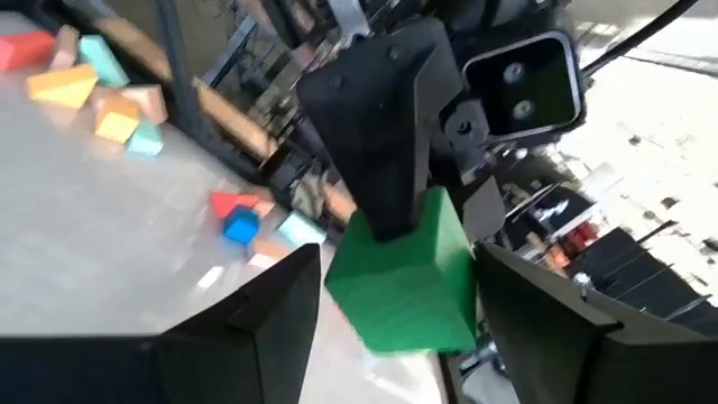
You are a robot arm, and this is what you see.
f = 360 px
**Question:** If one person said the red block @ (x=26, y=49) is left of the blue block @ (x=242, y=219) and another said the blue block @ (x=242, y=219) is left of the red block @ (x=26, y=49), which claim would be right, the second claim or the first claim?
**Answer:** the first claim

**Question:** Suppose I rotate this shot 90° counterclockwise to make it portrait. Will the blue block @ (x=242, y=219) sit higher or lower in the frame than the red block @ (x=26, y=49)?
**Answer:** higher

